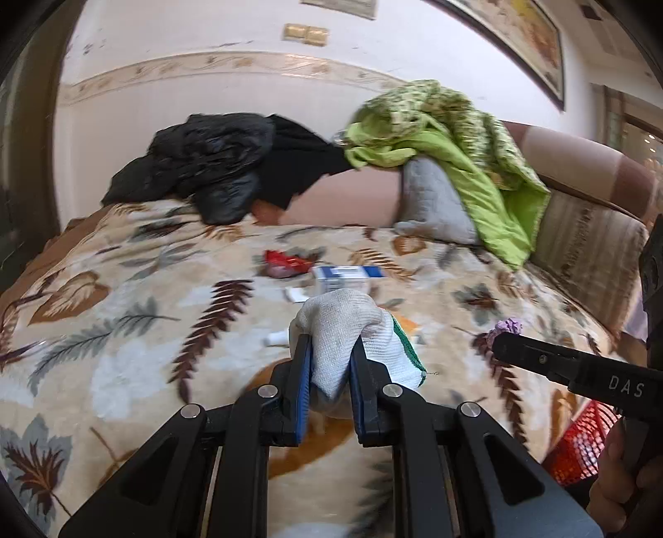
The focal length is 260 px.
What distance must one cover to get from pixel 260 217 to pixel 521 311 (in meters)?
0.681

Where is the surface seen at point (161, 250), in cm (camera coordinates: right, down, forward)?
(-33.0, -5.0, 42.2)

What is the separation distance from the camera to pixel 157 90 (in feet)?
1.907

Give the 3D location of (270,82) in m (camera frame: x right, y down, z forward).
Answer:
(-0.219, -0.714, 0.726)

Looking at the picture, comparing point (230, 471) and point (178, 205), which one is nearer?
point (230, 471)

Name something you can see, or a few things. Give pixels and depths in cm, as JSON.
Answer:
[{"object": "patterned border strip", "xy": [215, 70], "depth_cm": 62.8}, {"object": "white knitted glove", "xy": [340, 331], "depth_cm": 10.9}]

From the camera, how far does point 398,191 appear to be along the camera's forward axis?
2.584 feet

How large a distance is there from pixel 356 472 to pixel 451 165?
2.786ft

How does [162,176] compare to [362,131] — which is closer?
[162,176]

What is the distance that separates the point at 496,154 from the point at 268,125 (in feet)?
2.487

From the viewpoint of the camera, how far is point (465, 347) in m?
0.312

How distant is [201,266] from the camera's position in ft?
1.223

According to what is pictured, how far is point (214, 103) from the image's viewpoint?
695 mm

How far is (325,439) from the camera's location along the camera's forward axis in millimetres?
184

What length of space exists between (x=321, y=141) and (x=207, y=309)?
709mm

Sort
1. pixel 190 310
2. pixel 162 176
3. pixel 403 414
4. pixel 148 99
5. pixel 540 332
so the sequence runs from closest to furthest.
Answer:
pixel 403 414
pixel 190 310
pixel 540 332
pixel 162 176
pixel 148 99

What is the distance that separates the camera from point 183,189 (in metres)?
0.557

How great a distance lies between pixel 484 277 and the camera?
538 millimetres
